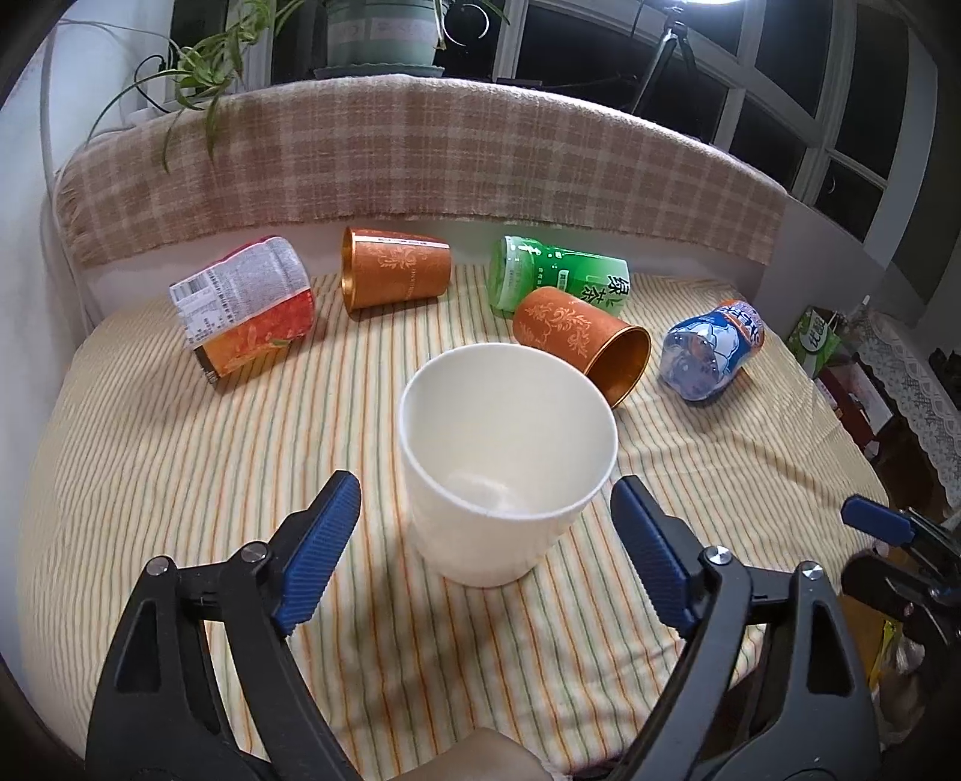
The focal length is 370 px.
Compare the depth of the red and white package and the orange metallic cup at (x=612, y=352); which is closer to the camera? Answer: red and white package
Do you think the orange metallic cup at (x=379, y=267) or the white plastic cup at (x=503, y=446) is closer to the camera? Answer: white plastic cup
